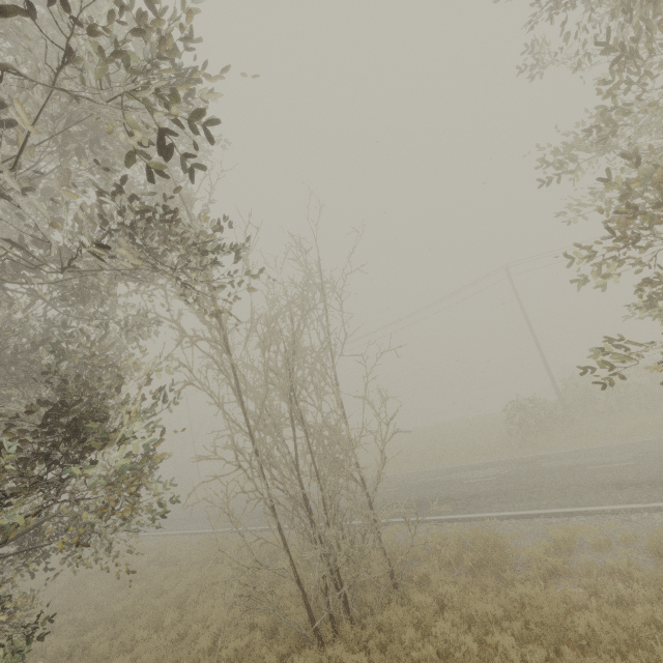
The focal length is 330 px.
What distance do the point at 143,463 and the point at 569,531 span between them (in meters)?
10.7

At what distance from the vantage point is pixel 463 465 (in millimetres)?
18938

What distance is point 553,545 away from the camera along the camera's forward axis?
9.19 metres

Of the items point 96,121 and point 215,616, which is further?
point 215,616

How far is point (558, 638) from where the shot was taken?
631 centimetres

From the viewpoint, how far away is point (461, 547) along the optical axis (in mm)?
10039

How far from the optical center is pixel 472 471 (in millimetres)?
17016

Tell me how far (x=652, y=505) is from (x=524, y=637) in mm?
6351

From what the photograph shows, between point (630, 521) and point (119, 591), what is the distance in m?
19.0

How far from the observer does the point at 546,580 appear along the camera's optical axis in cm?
800

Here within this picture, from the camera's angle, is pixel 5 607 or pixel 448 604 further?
pixel 448 604

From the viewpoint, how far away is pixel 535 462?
1588 cm

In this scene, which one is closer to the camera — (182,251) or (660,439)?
(182,251)

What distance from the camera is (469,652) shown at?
22.3 feet

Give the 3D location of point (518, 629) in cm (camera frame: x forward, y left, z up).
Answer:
(670, -378, -602)

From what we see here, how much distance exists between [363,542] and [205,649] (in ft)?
16.1

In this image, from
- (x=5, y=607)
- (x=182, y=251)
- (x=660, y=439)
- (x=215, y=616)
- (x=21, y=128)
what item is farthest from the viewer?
(x=660, y=439)

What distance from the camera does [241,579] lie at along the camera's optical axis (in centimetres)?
1138

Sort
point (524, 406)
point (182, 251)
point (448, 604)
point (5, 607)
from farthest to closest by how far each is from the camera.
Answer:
point (524, 406) > point (448, 604) > point (5, 607) > point (182, 251)

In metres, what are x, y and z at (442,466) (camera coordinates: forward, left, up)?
(20.62, -6.93, -8.41)

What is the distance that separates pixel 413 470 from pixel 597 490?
37.4 ft

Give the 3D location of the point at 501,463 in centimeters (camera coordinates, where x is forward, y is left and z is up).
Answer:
(1722, -885, -686)
